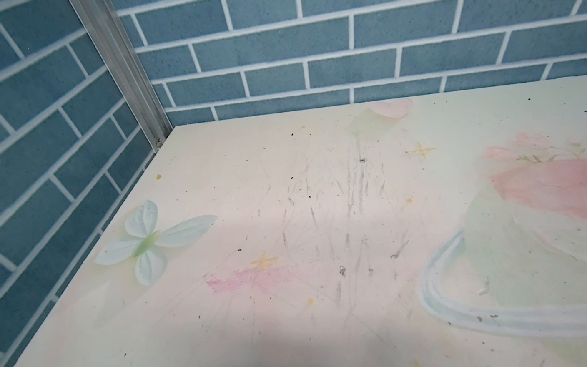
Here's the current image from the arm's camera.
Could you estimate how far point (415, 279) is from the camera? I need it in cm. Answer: 19.3 centimeters.
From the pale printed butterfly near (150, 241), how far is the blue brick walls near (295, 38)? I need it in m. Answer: 0.293 meters.
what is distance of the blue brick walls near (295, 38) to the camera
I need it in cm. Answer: 38.9 centimeters.
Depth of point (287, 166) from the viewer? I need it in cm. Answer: 32.3 centimeters.
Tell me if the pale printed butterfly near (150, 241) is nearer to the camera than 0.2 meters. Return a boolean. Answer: False
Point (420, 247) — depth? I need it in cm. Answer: 21.2 centimeters.
